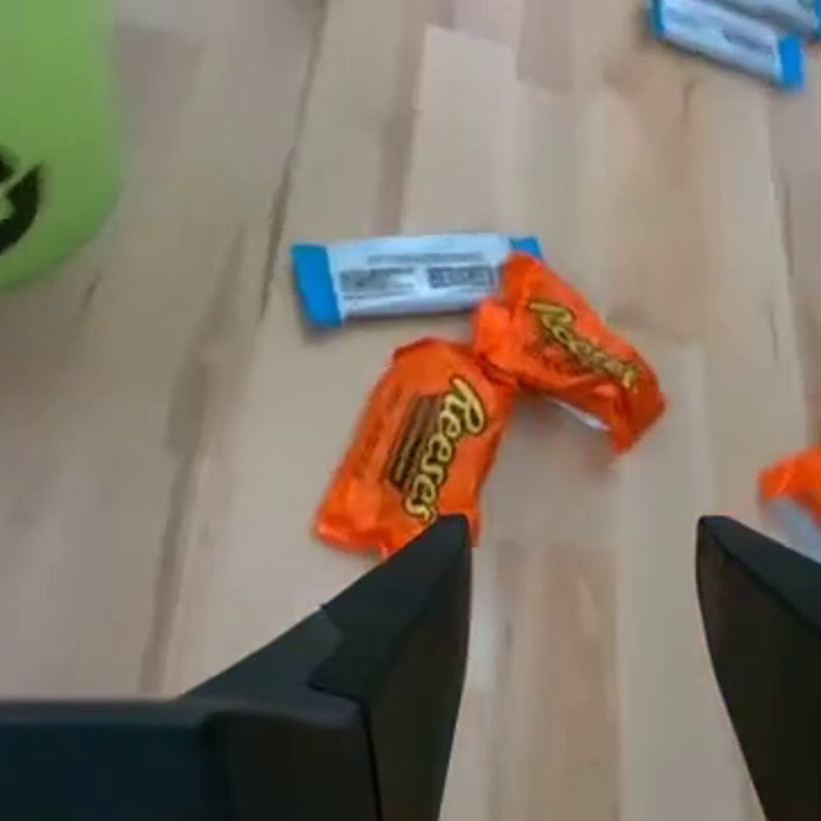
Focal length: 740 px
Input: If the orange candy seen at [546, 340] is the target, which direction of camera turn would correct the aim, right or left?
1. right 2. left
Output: 1
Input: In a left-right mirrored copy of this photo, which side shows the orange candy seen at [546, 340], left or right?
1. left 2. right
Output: 1
